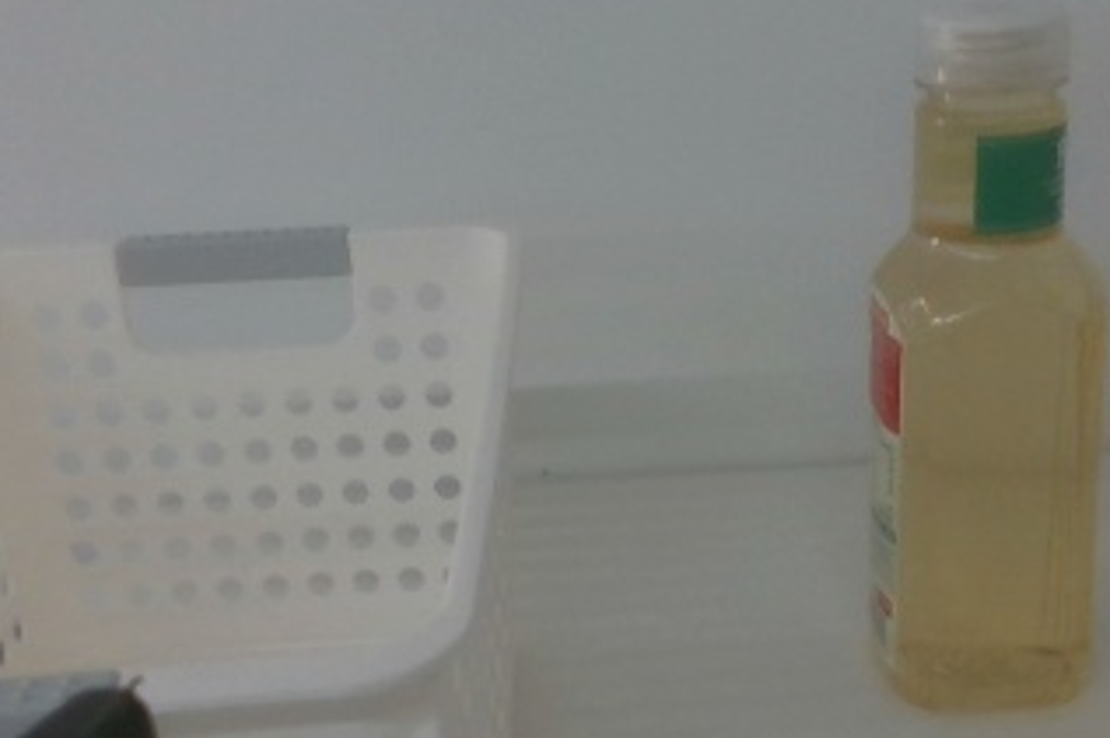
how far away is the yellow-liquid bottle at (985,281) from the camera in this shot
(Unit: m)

0.424 metres

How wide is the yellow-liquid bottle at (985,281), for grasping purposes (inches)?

2.4 inches

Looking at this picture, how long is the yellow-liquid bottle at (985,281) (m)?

0.206 metres

